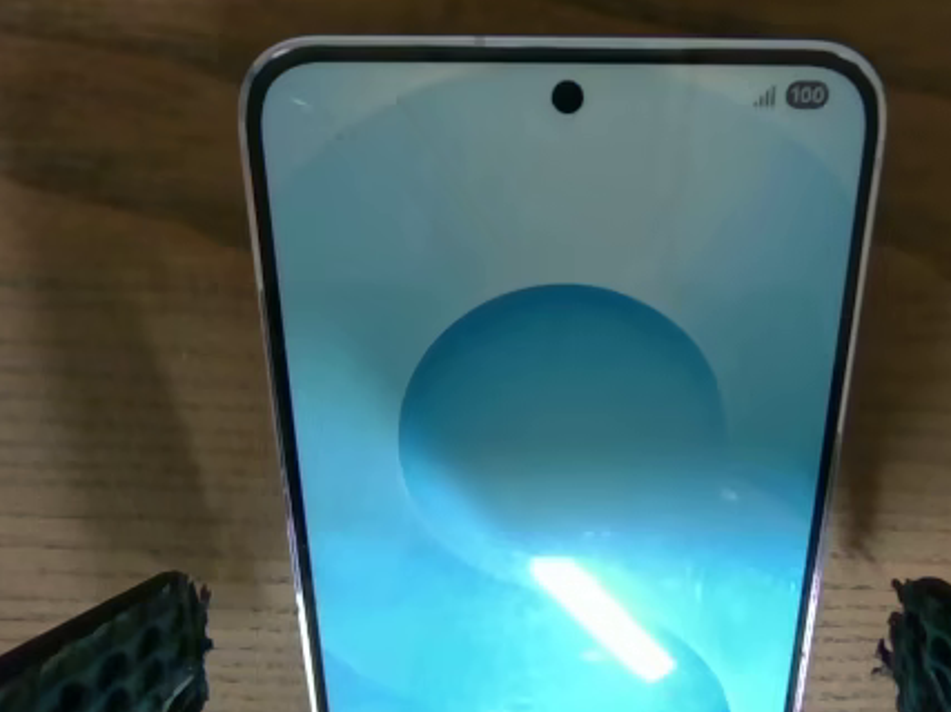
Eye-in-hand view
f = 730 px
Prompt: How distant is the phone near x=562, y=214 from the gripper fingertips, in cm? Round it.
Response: 5

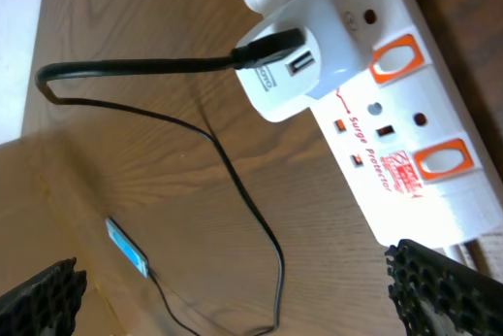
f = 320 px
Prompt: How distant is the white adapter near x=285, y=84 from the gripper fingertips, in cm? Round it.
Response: 10

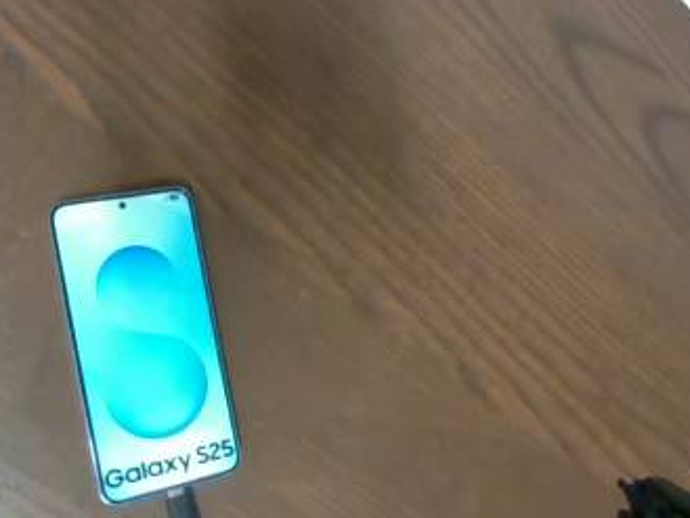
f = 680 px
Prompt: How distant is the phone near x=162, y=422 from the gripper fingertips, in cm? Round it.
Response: 25

